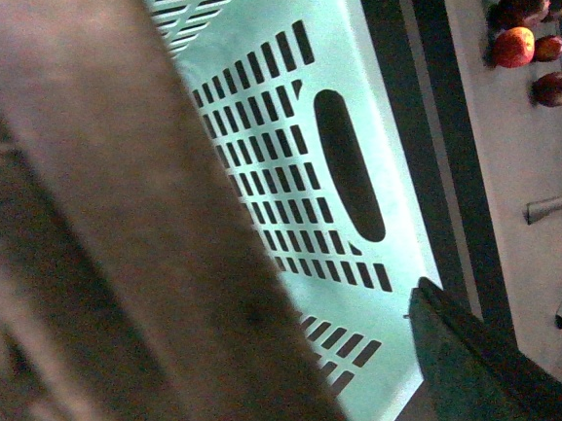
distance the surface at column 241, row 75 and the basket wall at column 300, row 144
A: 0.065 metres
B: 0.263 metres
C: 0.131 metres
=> A
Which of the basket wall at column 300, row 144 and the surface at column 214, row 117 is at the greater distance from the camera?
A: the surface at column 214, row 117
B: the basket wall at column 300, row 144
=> A
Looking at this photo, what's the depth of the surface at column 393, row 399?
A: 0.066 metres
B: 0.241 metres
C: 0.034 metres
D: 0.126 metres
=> B
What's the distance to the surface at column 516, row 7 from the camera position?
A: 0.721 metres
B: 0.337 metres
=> A
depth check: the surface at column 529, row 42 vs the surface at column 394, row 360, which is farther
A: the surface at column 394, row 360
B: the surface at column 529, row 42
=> B
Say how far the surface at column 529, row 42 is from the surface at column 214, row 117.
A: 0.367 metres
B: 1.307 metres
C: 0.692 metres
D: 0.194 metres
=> C
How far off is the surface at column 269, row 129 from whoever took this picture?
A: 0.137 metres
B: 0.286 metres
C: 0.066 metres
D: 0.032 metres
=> B
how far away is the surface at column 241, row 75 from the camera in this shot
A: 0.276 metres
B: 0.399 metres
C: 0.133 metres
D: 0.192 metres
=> A
